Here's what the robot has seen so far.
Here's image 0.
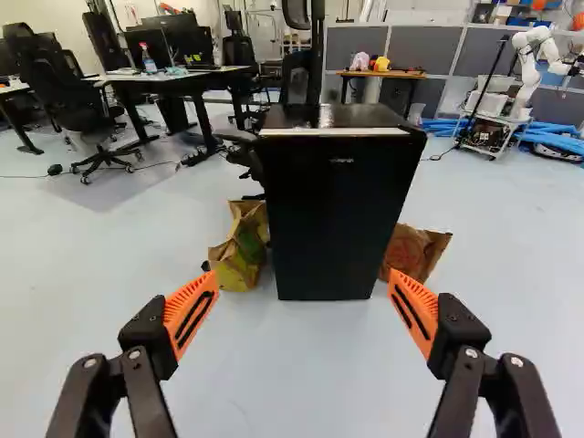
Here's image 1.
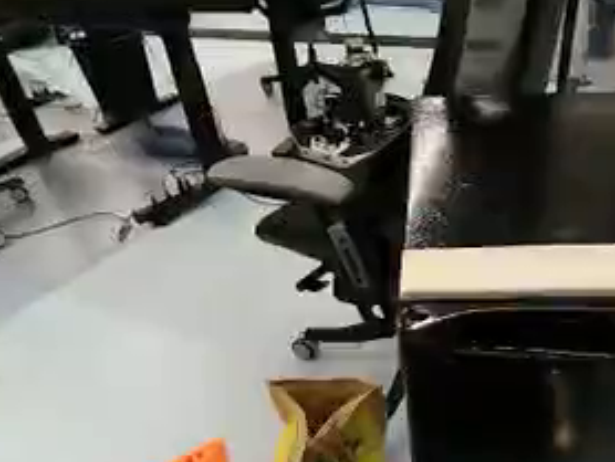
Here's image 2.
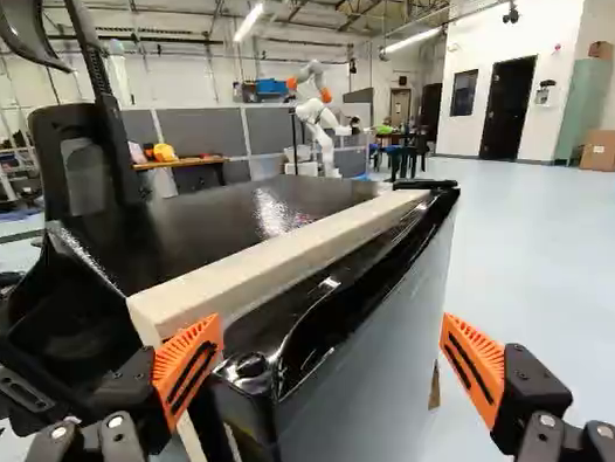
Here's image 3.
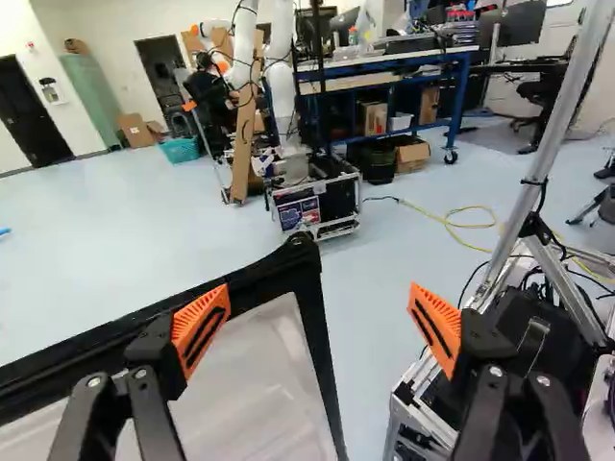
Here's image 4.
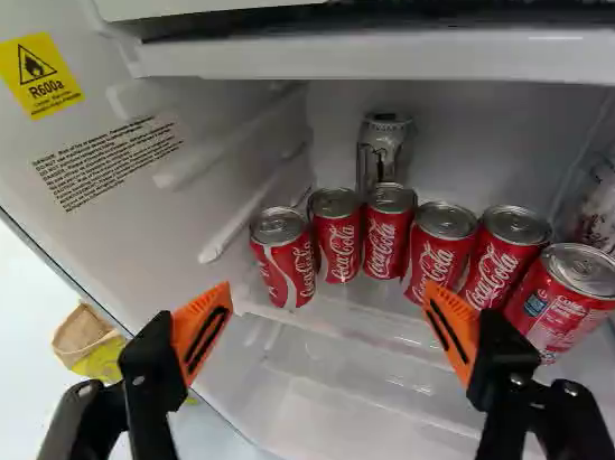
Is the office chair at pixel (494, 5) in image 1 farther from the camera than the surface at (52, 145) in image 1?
No.
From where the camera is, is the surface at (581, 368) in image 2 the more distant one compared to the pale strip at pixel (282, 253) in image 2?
Yes.
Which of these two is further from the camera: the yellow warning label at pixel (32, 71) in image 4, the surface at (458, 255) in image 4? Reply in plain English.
The surface at (458, 255) in image 4 is deeper.
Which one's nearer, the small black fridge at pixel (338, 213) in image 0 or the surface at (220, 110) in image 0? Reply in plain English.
The closer one is the small black fridge at pixel (338, 213) in image 0.
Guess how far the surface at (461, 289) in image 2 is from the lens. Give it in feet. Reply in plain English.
Looks like 5.2 ft.
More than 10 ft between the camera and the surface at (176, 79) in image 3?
Yes.
